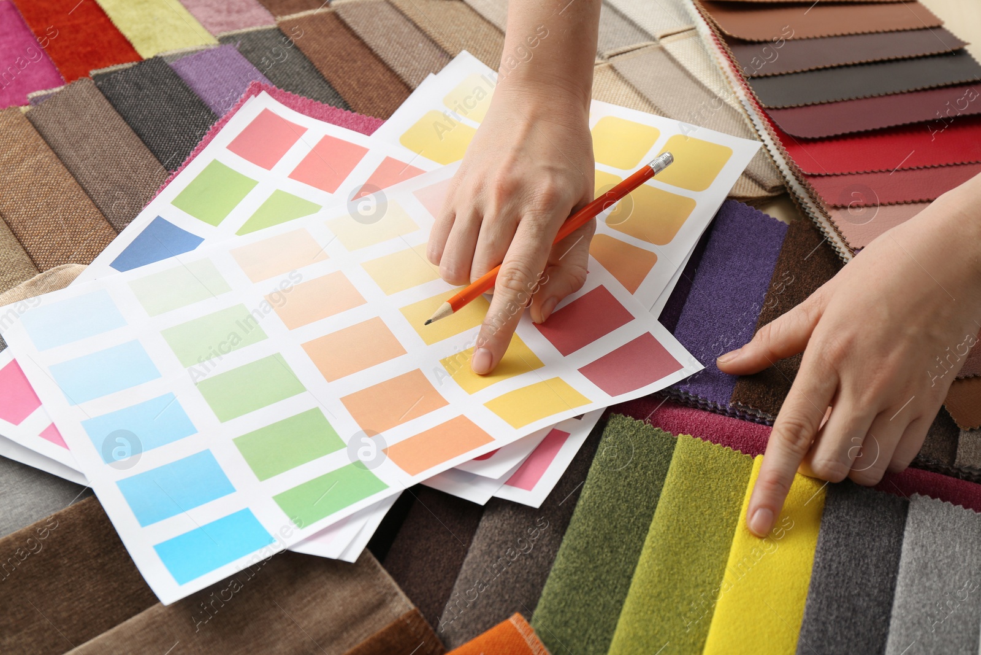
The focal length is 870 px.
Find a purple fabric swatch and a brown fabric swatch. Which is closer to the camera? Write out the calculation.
Purple fabric swatch: at (727, 296), depth: about 53.5 cm
Brown fabric swatch: at (838, 51), depth: about 67.0 cm
Compare the depths: 53.5 < 67.0
Closer: purple fabric swatch
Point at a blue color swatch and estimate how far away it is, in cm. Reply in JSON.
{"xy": [213, 545], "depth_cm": 42.4}
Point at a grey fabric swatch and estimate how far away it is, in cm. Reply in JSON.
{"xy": [284, 63], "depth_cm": 66.3}
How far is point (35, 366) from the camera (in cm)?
47.5
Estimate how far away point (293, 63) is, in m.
0.66
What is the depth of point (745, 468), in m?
0.45
